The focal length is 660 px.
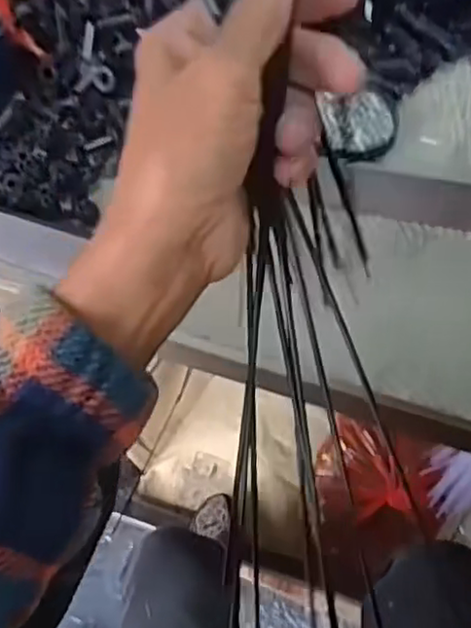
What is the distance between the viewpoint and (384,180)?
2.000 ft

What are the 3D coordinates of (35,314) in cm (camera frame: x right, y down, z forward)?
(-6.9, 0.3, 23.5)

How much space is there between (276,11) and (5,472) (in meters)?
0.185

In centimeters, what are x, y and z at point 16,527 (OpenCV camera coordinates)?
(-7.7, 7.5, 22.2)

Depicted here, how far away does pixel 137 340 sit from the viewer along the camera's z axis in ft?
0.825

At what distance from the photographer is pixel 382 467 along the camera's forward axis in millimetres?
1108

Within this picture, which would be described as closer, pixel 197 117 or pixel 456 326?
pixel 197 117

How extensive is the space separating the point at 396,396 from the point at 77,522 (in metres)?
0.284

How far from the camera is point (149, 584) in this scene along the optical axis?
58.3 centimetres

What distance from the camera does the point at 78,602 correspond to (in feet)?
3.776

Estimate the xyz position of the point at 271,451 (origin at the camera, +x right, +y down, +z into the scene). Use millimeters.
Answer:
(64, 252, 1161)

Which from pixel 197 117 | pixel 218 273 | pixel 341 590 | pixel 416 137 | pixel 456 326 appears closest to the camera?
pixel 197 117

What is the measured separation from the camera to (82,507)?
24.5cm

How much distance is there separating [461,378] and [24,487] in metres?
0.347

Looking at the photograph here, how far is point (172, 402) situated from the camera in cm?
131.7

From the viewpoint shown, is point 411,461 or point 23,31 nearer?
point 23,31

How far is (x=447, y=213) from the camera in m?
0.581

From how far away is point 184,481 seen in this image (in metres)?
1.176

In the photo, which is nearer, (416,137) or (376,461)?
(416,137)

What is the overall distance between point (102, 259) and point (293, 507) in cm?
98.8

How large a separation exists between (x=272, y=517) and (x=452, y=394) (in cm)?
74.3

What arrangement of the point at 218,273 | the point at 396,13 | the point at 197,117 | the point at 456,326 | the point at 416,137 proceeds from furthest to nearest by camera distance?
the point at 396,13 → the point at 416,137 → the point at 456,326 → the point at 218,273 → the point at 197,117

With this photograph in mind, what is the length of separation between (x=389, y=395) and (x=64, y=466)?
0.289 metres
